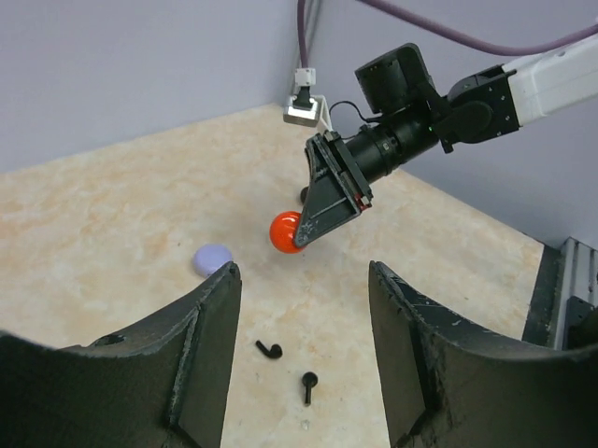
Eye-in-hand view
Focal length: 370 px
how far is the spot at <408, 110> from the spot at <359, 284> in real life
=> They're about 9.4in apart.
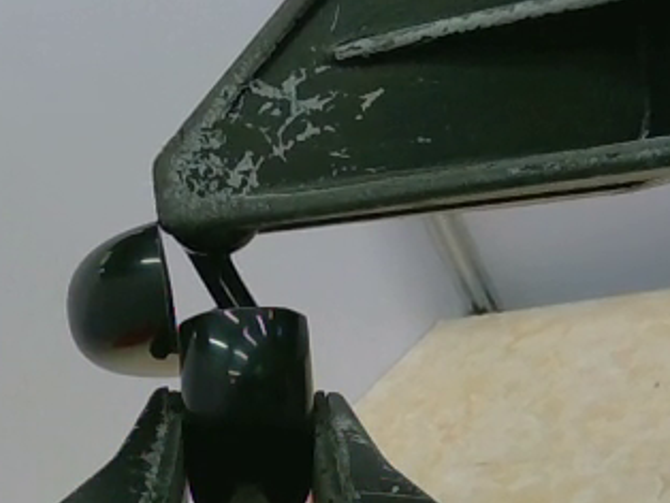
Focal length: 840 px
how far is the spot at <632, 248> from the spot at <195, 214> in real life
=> They're about 33.4in apart.
